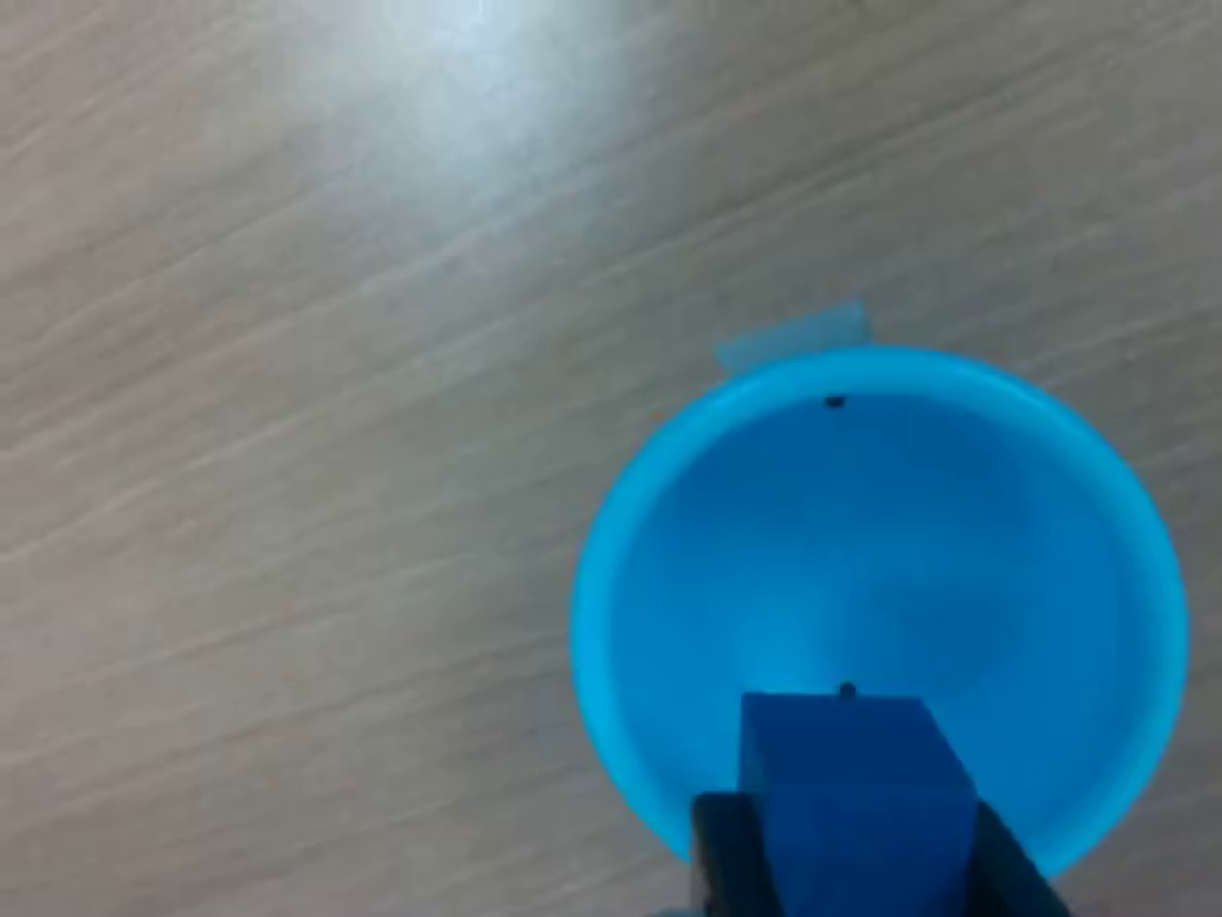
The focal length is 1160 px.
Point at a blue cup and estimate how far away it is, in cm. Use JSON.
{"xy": [888, 520], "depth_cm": 25.9}
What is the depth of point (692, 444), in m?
0.193
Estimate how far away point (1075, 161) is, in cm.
24.5
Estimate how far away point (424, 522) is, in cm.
27.9
